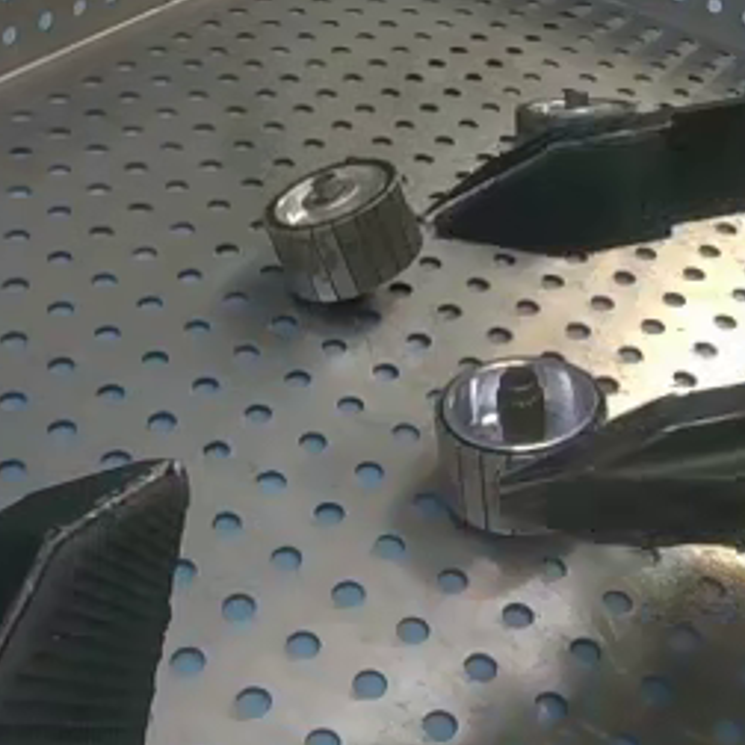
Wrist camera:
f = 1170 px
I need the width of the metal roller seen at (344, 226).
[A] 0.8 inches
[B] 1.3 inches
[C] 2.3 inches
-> B
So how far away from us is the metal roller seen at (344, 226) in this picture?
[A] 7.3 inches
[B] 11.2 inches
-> B
